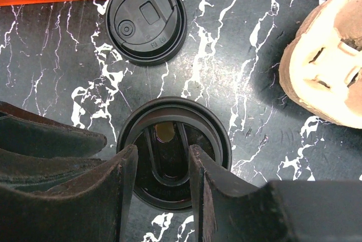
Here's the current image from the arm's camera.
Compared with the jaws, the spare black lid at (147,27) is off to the left.
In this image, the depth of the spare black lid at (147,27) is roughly 0.223 m.
